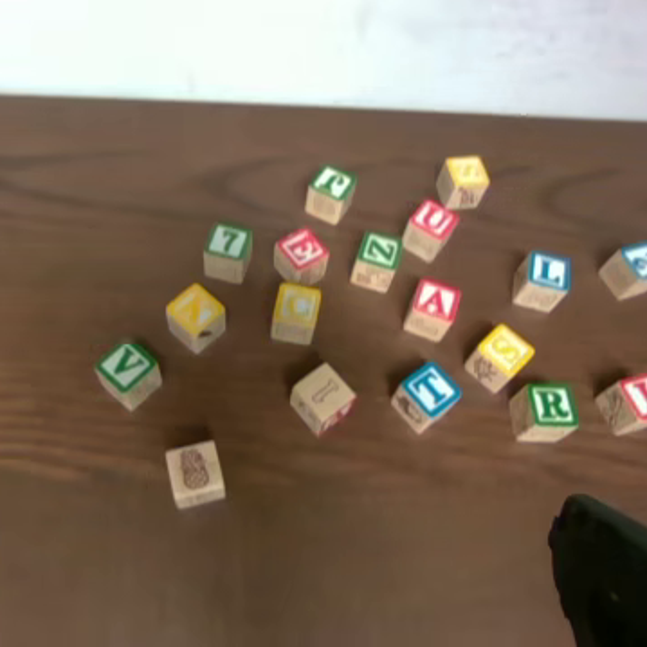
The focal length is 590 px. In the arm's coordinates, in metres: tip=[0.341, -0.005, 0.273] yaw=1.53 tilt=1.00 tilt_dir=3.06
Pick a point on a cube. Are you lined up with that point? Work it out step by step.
Cube: pixel (195, 312)
Spot straight below the gripper: (230, 630)
Error right in the picture ≈ -0.031 m
Error up in the picture ≈ 0.193 m
Picture right, in the arm's axes = (cos(yaw), sin(yaw)) = (cos(1.53), sin(1.53)) = (0.041, 0.999)
Picture up, in the arm's axes = (-sin(yaw), cos(yaw)) = (-0.999, 0.041)
Move = error right × picture right + error up × picture up = -0.031 × (0.041, 0.999) + 0.193 × (-0.999, 0.041) = (-0.194, -0.023) m
Target = tip + move = (0.341, -0.005) + (-0.194, -0.023) = (0.147, -0.028) m
Length of the move = √((-0.194)² + (-0.023)²) = 0.195 m
Lined up (within 0.02 m)? 0.195 ≥ 0.02, so no
